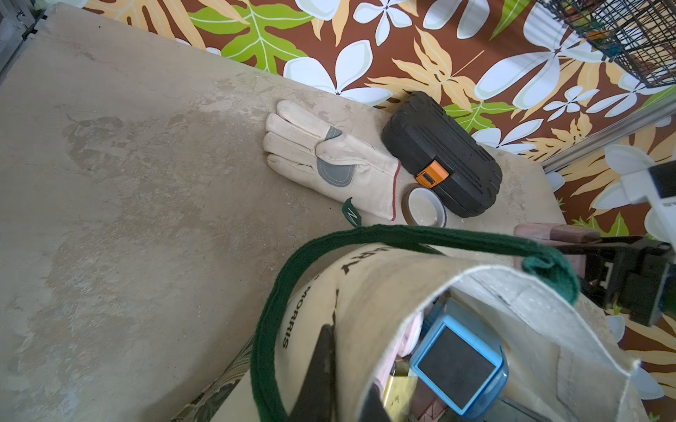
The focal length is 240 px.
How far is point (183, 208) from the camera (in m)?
0.292
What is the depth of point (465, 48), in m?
0.427
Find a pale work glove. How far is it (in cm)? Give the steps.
Position in the image: (318, 155)
Opposite edges: (266, 127), (394, 196)
Span in pixels = sqrt((394 - 266)^2 + (196 - 127)^2) = 145 px
True span: about 24.2 cm
Distance from the camera = focal length * true span / span in pixels = 240 * 24.2 / 145 = 40.1 cm
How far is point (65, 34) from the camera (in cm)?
31.5
